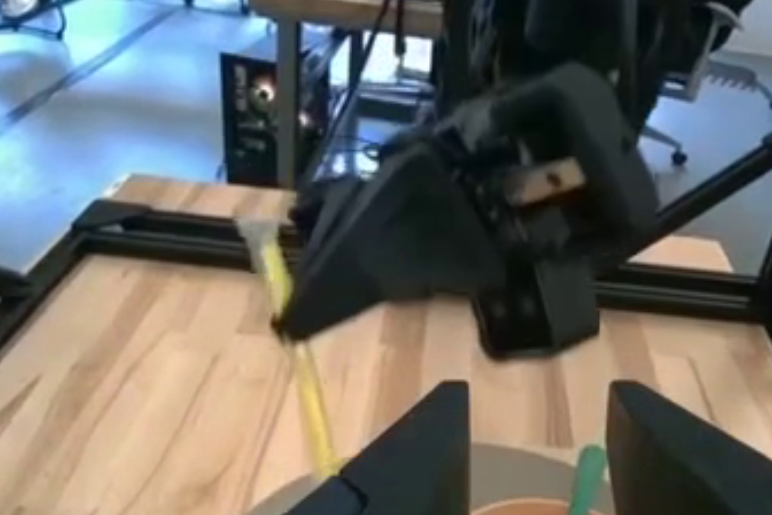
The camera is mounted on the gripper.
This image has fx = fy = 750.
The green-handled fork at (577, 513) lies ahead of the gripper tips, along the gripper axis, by 29.1 centimetres.
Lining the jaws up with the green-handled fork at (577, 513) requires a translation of 5.2 centimetres right and 23.3 centimetres down.
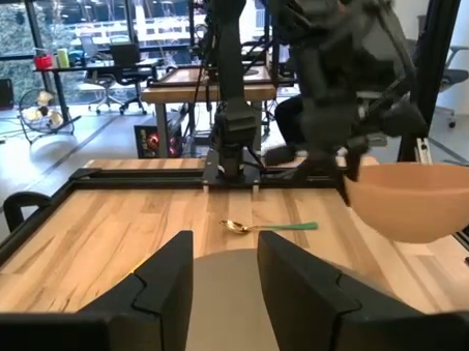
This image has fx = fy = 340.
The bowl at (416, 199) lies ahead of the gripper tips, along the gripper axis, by 23.9 centimetres.
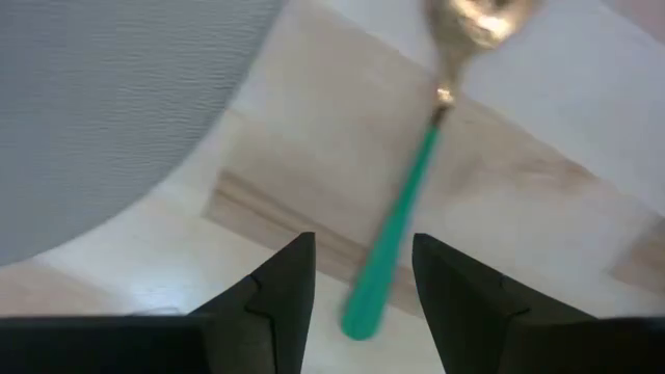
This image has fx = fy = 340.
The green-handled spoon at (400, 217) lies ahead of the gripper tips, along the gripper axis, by 1.7 centimetres.
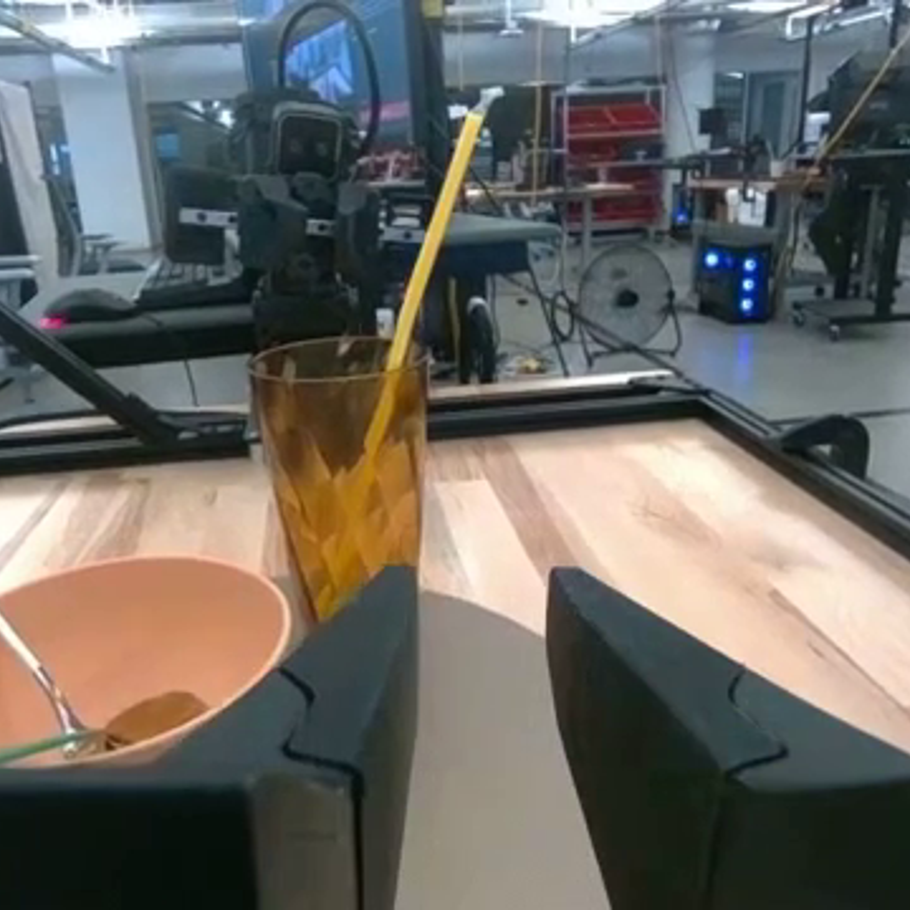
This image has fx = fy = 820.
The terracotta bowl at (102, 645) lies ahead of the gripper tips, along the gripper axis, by 22.4 centimetres.
